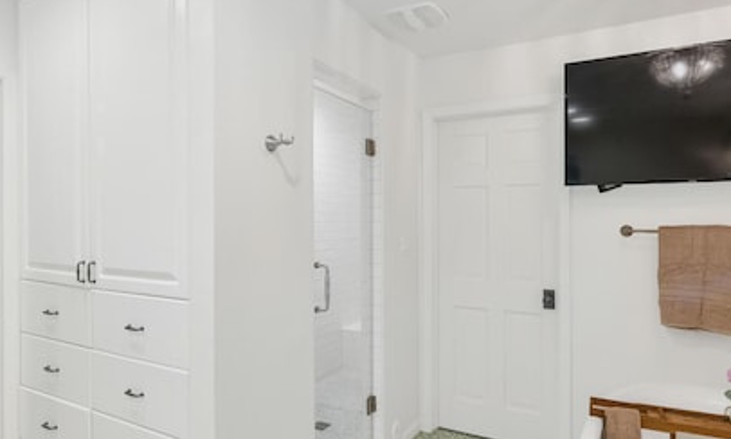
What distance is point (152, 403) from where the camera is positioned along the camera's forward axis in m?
1.81

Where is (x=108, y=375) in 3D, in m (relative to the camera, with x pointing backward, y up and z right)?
(-1.95, -0.62, -1.01)

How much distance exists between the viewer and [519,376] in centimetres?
302

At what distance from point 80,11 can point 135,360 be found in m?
1.42

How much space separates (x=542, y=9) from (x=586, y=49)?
0.43m

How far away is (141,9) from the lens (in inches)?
76.3

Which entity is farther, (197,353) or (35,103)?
(35,103)

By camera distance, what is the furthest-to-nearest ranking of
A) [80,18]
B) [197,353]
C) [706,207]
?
[706,207]
[80,18]
[197,353]

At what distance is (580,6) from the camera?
252 centimetres

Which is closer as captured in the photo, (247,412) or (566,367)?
(247,412)

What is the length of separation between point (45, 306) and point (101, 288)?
1.52 feet

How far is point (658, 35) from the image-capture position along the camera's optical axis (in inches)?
105

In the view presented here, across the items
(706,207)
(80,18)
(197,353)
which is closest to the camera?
(197,353)

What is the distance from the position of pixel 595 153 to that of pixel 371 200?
3.92 ft

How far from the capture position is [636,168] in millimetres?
2576

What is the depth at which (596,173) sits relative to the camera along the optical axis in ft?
8.74

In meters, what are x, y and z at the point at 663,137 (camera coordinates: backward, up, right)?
(-2.52, 0.39, 1.45)

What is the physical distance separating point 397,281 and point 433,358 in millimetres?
666

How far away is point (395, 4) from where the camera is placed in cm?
252

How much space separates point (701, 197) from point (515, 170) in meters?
0.95

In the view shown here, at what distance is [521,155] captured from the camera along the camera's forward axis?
3.05 meters

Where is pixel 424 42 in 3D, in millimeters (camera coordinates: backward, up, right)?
(-3032, 1004, 337)

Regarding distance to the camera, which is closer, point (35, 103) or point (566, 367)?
point (35, 103)
